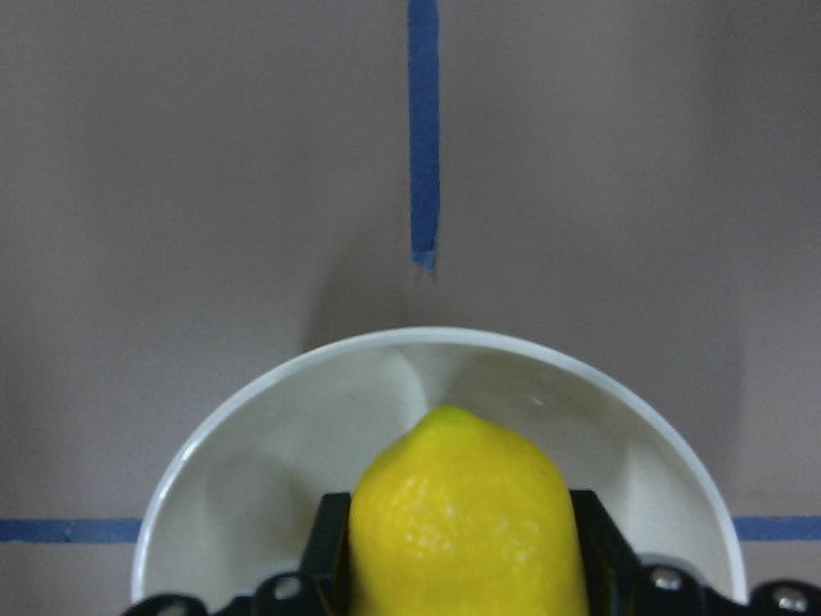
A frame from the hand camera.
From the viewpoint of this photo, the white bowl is 7 inches away.
